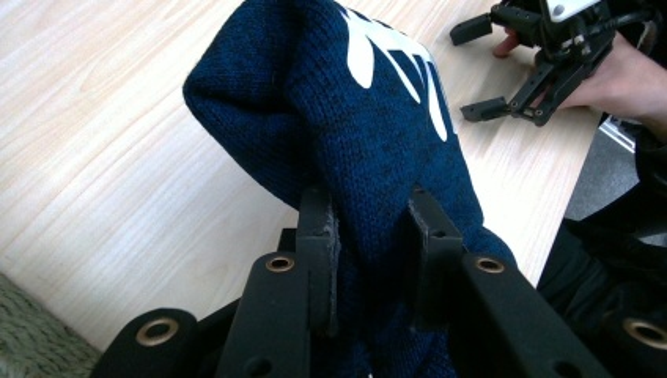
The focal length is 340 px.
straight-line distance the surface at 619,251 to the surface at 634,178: 110 centimetres
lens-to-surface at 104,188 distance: 26 centimetres
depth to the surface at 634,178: 126 centimetres
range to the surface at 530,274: 31 centimetres
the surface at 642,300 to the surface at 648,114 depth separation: 9 centimetres
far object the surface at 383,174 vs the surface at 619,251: the surface at 619,251
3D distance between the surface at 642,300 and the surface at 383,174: 50 centimetres
